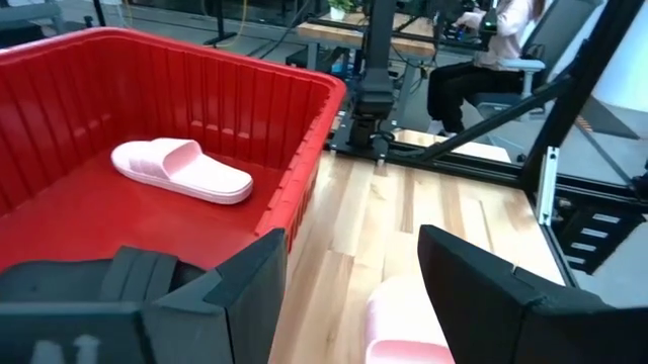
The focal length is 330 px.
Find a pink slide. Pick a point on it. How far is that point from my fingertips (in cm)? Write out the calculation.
Where the fingertips would meet: at (356, 242), depth: about 11.0 cm
Pink slide: at (165, 162), depth: about 53.4 cm
Ahead = object depth - fingertip depth = 53.4 - 11.0 = 42.4 cm
Right of the fingertips: about -27.3 cm
Down from the fingertips: about -5.7 cm
Distance = sqrt(ahead^2 + right^2 + down^2) = sqrt(42.4^2 + (-27.3)^2 + (-5.7)^2) = 50.7 cm
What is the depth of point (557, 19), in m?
2.019
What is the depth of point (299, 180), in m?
0.303
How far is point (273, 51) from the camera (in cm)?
400.7
